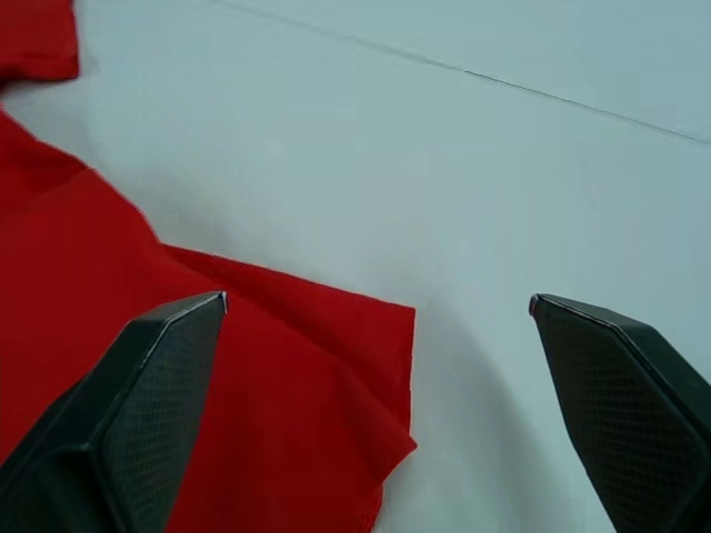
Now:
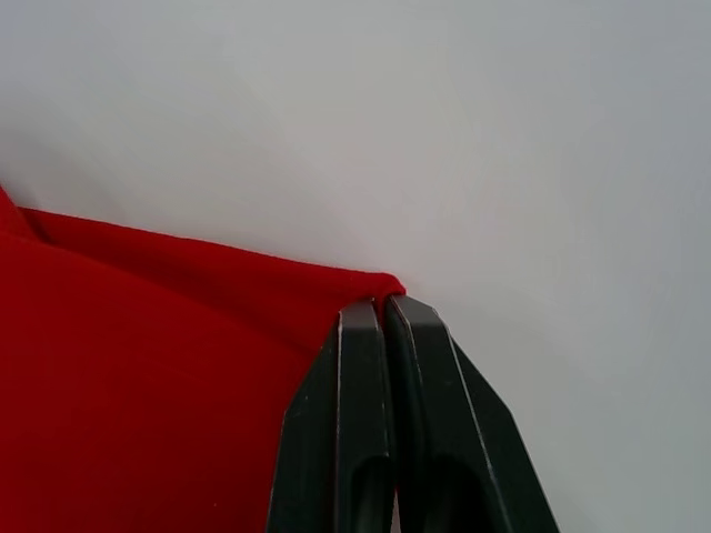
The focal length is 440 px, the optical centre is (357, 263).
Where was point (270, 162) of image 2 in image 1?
[331, 223]
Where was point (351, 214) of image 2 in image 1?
[386, 262]
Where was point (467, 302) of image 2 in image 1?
[464, 328]
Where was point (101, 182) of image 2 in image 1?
[210, 229]
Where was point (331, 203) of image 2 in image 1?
[372, 254]
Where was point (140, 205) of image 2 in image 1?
[236, 246]
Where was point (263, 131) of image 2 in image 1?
[327, 201]
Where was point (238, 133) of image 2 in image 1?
[309, 201]
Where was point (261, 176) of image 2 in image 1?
[324, 231]
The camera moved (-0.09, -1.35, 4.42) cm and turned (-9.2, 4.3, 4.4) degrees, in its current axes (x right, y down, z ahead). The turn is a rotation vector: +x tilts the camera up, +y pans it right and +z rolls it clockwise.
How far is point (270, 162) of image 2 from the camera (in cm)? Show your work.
In image 1: (331, 223)
Lens distortion: small
Corrected for the turn = (331, 223) rotated by (9.2, -4.3, -4.4) degrees = (291, 153)
Shift in x = 291 - 270 = 21 px
Pixels from centre = 291 - 357 = -66 px
Depth = (focal length * move right - pixels from centre * move ahead) / shift = (440 * (-0.09) - (-66) * 4.42) / 21 = (-39.6 - (-291.72)) / 21 = 252.12 / 21 = 12.0 cm
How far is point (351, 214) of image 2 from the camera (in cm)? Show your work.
In image 1: (386, 262)
Lens distortion: small
Corrected for the turn = (386, 262) rotated by (9.2, -4.3, -4.4) degrees = (350, 190)
Shift in y = 190 - 214 = -24 px
Pixels from centre = 190 - 263 = -73 px
Depth = (focal length * move down - pixels from centre * move ahead) / shift = (440 * (-1.35) - (-73) * 4.42) / (-24) = (-594 - (-322.66)) / (-24) = -271.34 / (-24) = 11.3 cm
